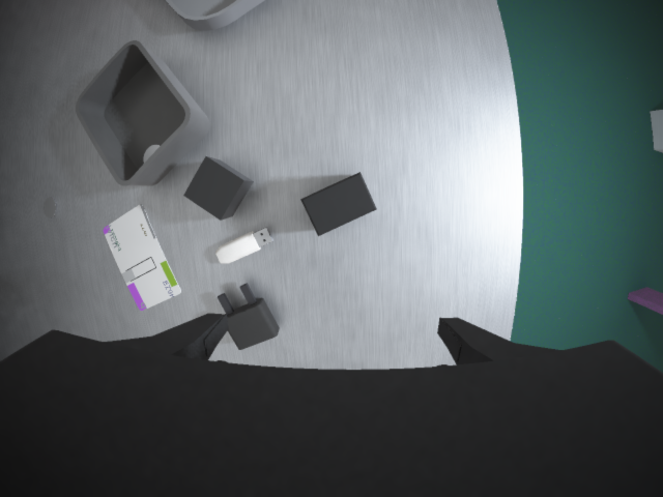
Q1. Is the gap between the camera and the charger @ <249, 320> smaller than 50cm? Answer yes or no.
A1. Yes.

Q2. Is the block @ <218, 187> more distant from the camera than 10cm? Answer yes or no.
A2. Yes.

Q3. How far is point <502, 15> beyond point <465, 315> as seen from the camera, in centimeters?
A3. 66.3

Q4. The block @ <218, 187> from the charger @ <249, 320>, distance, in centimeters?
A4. 10.5

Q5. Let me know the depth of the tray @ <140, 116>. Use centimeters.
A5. 20.8

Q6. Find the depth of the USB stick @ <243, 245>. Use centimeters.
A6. 22.8

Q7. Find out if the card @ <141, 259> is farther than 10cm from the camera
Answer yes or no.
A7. Yes.

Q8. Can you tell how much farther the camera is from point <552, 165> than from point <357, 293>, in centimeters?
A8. 81.1

